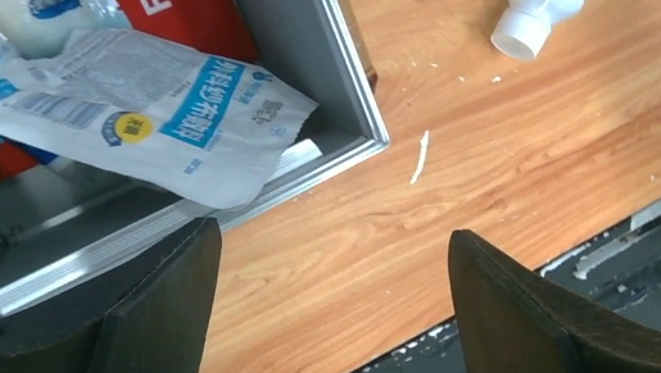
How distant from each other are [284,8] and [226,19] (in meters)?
0.067

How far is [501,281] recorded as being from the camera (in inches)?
3.99

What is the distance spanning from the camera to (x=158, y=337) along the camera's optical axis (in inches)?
4.01

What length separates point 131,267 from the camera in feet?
0.349

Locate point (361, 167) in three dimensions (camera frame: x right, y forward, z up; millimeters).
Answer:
(18, 326, 12)

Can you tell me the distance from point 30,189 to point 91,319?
0.211m

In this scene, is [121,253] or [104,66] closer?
[121,253]

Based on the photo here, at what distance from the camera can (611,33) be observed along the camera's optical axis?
0.376 m

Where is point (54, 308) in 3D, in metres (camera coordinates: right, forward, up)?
(-0.043, 0.086, -0.019)

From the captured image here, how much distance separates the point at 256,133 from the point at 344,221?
0.459 ft

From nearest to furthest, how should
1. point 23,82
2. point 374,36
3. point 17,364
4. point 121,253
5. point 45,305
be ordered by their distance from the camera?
point 17,364 < point 45,305 < point 121,253 < point 23,82 < point 374,36

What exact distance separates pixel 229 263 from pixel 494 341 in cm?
22.2

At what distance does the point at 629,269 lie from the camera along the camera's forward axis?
42.2cm

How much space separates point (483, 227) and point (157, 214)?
24.3cm

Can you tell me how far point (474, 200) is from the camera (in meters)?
0.360

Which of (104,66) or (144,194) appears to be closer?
(104,66)

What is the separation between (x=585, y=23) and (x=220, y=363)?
1.046 feet

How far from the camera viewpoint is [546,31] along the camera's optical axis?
31.3 cm

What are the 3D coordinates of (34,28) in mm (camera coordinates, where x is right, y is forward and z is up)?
(-125, 229, 66)

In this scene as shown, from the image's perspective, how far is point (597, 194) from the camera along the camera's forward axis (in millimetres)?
397

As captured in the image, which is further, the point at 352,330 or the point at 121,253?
the point at 352,330

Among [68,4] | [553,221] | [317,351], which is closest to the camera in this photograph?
[68,4]

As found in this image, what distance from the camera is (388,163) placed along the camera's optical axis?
1.090 feet
